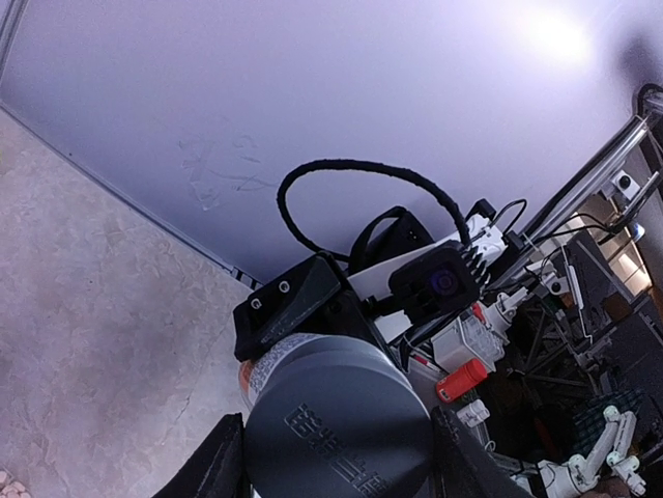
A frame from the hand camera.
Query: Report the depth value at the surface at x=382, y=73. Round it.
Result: 49 cm
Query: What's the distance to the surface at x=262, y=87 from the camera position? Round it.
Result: 50 cm
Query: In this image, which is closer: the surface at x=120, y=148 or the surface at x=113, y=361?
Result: the surface at x=113, y=361
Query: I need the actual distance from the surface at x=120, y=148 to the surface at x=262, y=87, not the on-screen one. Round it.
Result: 27 cm
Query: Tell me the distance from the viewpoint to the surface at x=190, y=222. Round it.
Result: 62 cm
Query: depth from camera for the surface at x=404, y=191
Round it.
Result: 60 cm
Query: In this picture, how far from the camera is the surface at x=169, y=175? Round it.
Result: 57 cm
